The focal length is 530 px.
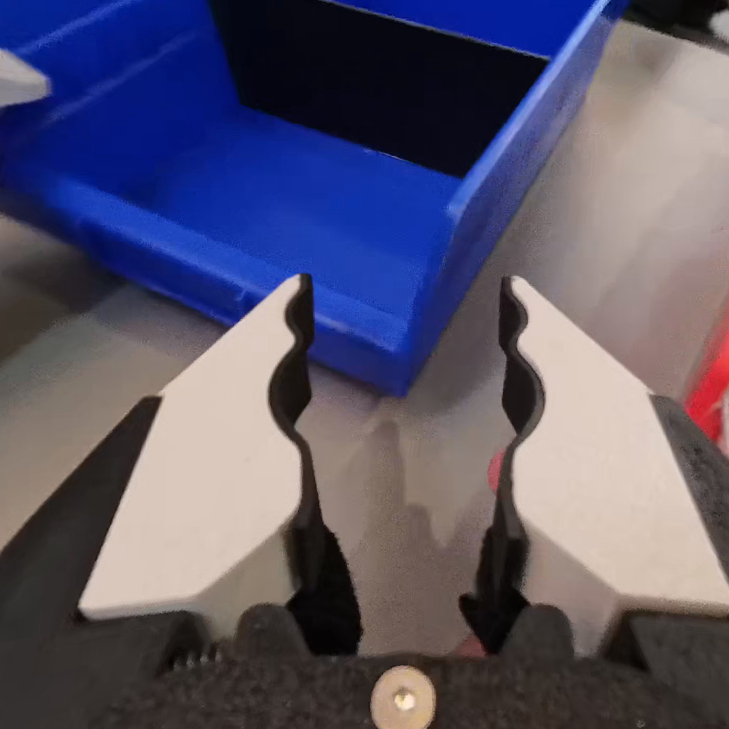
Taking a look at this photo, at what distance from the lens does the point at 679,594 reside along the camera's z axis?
0.200 ft

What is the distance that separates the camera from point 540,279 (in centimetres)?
24.7

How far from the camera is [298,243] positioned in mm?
262

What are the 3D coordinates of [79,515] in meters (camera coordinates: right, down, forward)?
(-0.038, 0.019, 0.077)

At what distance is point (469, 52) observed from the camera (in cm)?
22.5

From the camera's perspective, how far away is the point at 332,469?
0.659 ft

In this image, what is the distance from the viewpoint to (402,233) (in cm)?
26.3

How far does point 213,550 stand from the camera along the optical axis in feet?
0.233

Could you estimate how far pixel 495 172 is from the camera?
15.3 centimetres

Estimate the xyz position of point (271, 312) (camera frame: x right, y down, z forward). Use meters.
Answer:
(-0.019, -0.012, 0.116)

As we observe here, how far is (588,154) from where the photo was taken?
0.298m

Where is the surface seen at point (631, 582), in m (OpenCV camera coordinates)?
(0.032, 0.025, 0.063)
